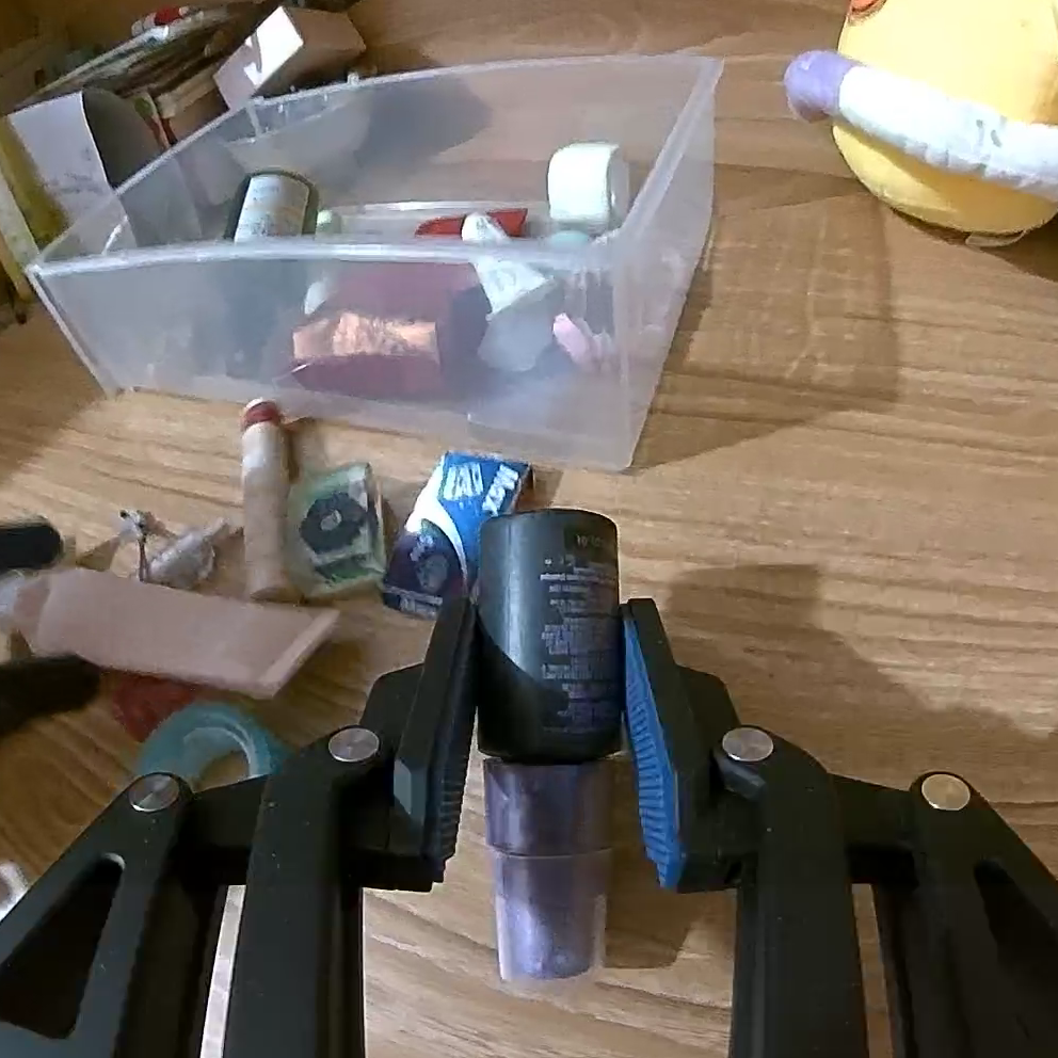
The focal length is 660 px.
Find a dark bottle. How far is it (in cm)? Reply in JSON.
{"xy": [547, 625], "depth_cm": 10.7}
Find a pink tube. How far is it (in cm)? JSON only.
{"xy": [181, 619], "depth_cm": 14.7}
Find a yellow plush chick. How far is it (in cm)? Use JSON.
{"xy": [980, 59], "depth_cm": 15.7}
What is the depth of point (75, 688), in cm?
14.0
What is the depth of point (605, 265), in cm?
13.0
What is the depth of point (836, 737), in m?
0.12
